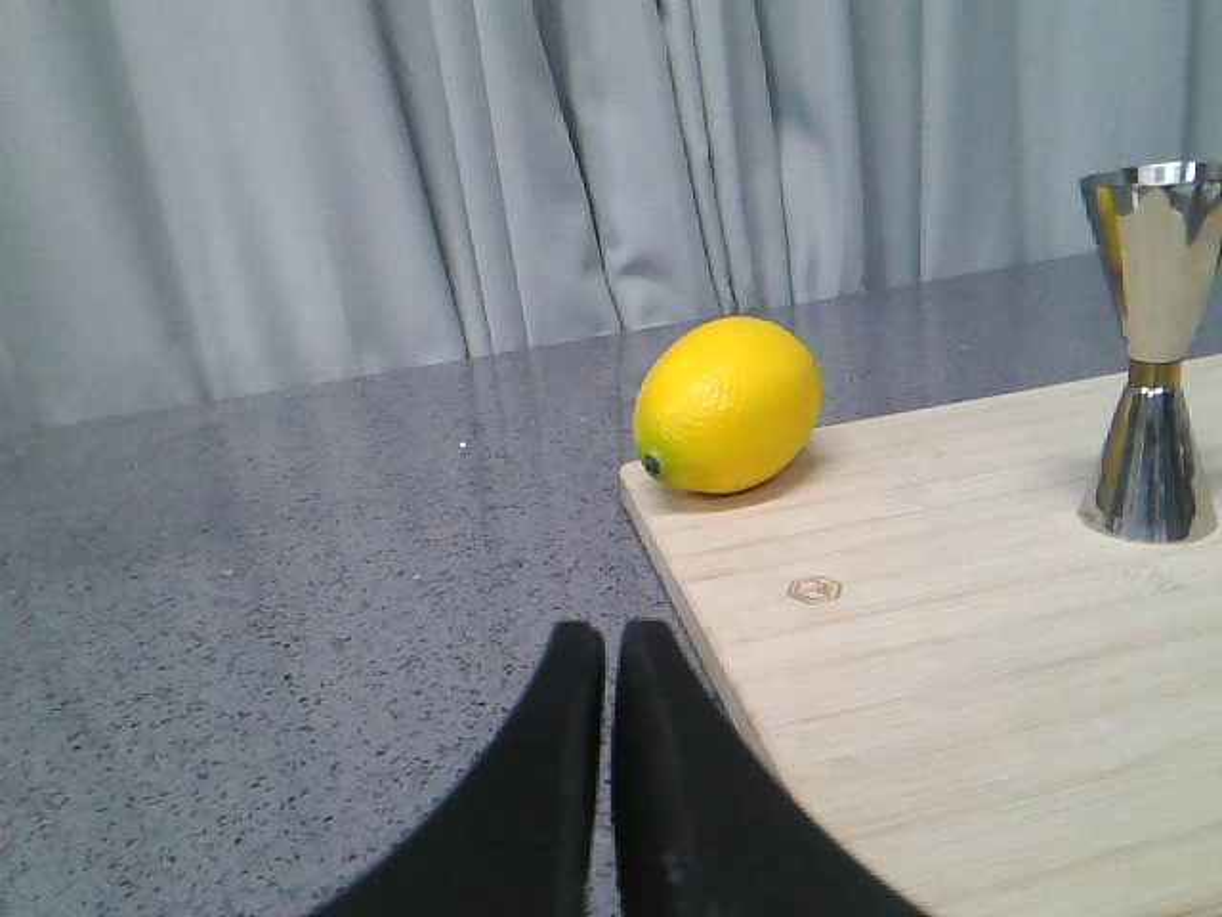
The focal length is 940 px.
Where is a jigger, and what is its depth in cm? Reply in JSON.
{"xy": [1154, 354], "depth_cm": 29.6}
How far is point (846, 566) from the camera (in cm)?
31.5
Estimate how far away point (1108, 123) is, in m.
0.785
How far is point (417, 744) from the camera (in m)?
0.283
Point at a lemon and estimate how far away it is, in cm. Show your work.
Pixel: (728, 405)
Edge pixels: (636, 405), (823, 405)
Size in pixels = 823 - 636 = 187 px
True size ≈ 7.6 cm
Distance from the camera = focal length * true size / size in pixels = 940 * 7.6 / 187 = 38.2 cm
